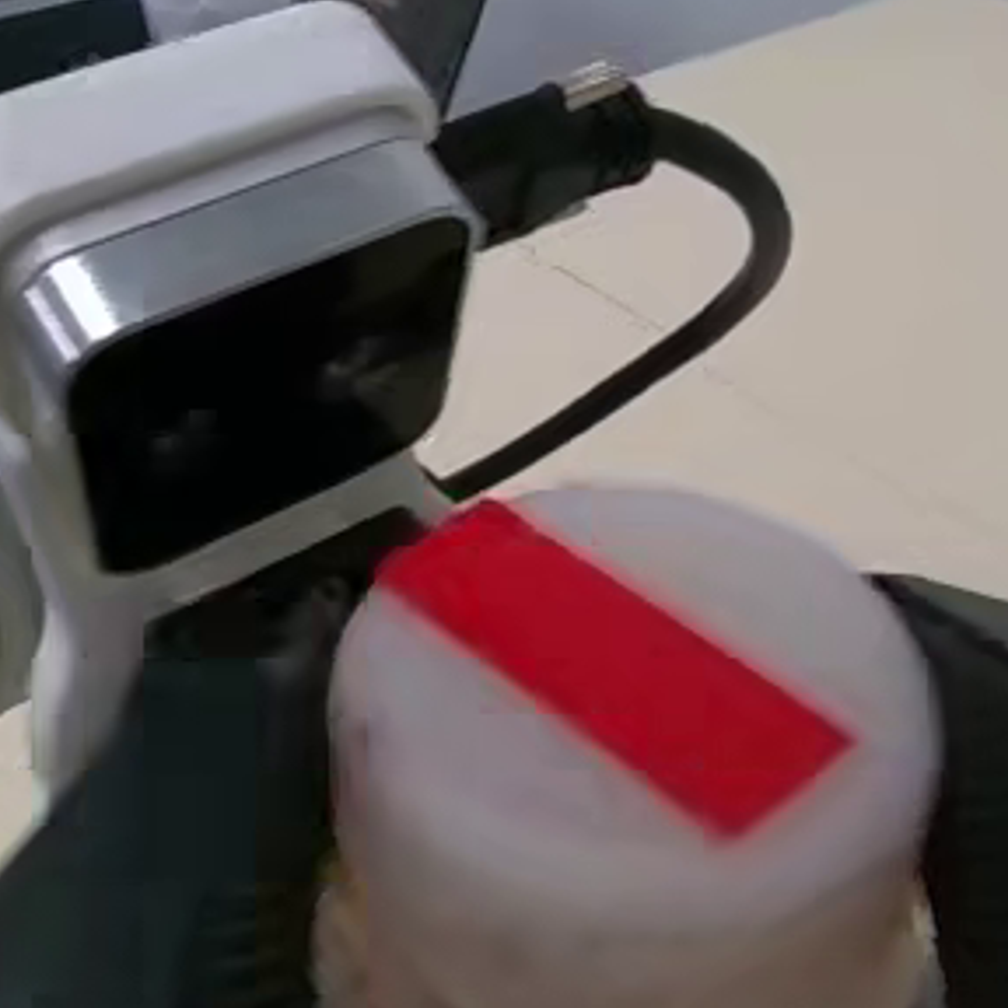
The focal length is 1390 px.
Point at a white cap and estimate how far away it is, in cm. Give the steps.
Pixel: (603, 740)
Edge pixels: (341, 822), (922, 822)
Span in pixels = 922 − 341 = 581 px
Physical span ≈ 3.5 cm
Distance = focal length × physical span ÷ span in pixels = 1390 × 3.5 ÷ 581 = 8.4 cm
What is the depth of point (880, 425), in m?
0.461
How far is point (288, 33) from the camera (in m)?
0.133
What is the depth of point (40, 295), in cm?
11.9
